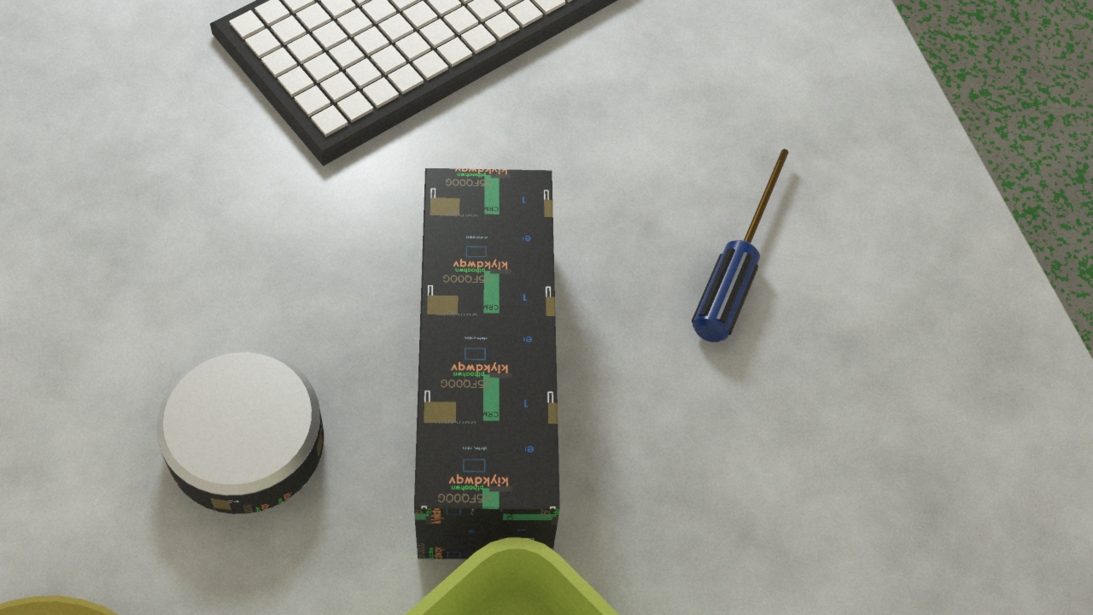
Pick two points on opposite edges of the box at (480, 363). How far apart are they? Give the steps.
Actual size: about 7.0 cm
Edges: (418, 363), (556, 363)
Size in the image = 556 - 418 = 138 px
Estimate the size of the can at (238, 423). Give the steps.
Actual size: about 8.8 cm
Edges: (215, 355), (267, 509)
Size in the image = sqrt((267 - 215)^2 + (509 - 355)^2) = 163 px
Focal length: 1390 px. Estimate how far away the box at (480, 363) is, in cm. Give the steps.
Distance = focal length * actual size / size in the image = 1390 * 7.0 / 138 = 70.5 cm
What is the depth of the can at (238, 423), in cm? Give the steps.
Distance = focal length * actual size / size in the image = 1390 * 8.8 / 163 = 75.0 cm
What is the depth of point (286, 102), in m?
0.865
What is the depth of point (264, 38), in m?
0.886
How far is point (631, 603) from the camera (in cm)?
72.9
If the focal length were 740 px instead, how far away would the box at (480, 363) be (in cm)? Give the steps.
Distance = focal length * actual size / size in the image = 740 * 7.0 / 138 = 37.5 cm
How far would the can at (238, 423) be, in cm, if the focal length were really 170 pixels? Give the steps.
Distance = focal length * actual size / size in the image = 170 * 8.8 / 163 = 9.2 cm
